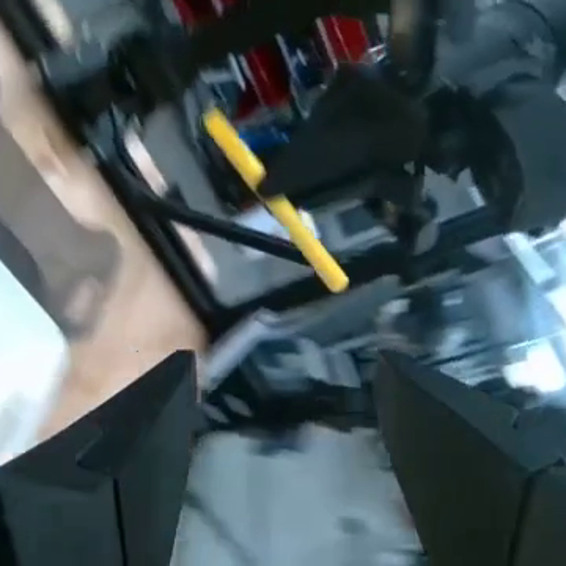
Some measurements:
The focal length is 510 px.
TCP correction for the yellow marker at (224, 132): Left by 2 centimeters; up by 4 centimeters.
